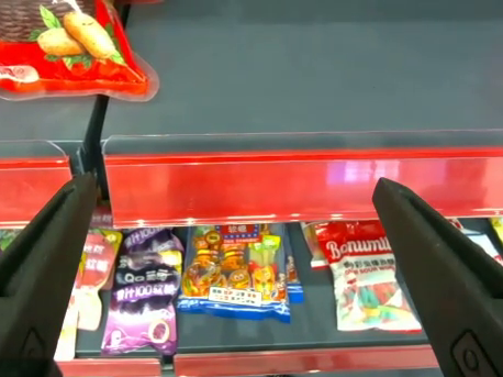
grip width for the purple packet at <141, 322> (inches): 3.5
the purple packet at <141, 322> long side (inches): 5.2
